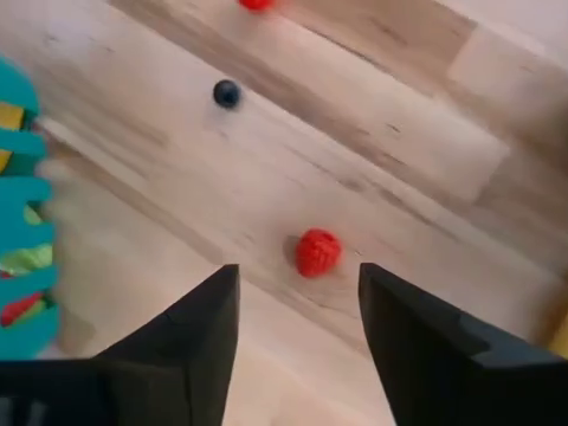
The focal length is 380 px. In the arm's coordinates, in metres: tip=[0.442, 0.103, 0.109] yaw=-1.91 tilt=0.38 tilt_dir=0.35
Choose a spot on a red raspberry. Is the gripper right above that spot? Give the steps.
Red raspberry: pixel (318, 251)
Going straight down, the gripper lands at: (333, 235)
Gap right in the image ≈ -0.006 m
Gap up in the image ≈ -0.009 m
Image right, in the arm's axes = (cos(yaw), sin(yaw)) = (cos(-1.91), sin(-1.91)) = (-0.333, -0.943)
Image up, in the arm's axes = (-sin(yaw), cos(yaw)) = (0.943, -0.333)
Move = gap right × image right + gap up × image up = -0.006 × (-0.333, -0.943) + (-0.009) × (0.943, -0.333) = (-0.006, 0.009) m
Target = tip + move = (0.442, 0.103) + (-0.006, 0.009) = (0.436, 0.112) m
Distance to move = √((-0.006)² + 0.009²) = 0.011 m
Lined up (within 0.02 m)? 0.011 < 0.02, so yes
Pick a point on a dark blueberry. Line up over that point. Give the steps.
Dark blueberry: pixel (226, 91)
Going straight down, the gripper lands at: (333, 235)
Gap right in the image ≈ -0.060 m
Gap up in the image ≈ 0.079 m
Image right, in the arm's axes = (cos(yaw), sin(yaw)) = (cos(-1.91), sin(-1.91)) = (-0.333, -0.943)
Image up, in the arm's axes = (-sin(yaw), cos(yaw)) = (0.943, -0.333)
Move = gap right × image right + gap up × image up = -0.060 × (-0.333, -0.943) + 0.079 × (0.943, -0.333) = (0.094, 0.030) m
Target = tip + move = (0.442, 0.103) + (0.094, 0.030) = (0.536, 0.133) m
Distance to move = √(0.094² + 0.030²) = 0.099 m
Lined up before moving (within 0.02 m)? 0.099 ≥ 0.02, so no
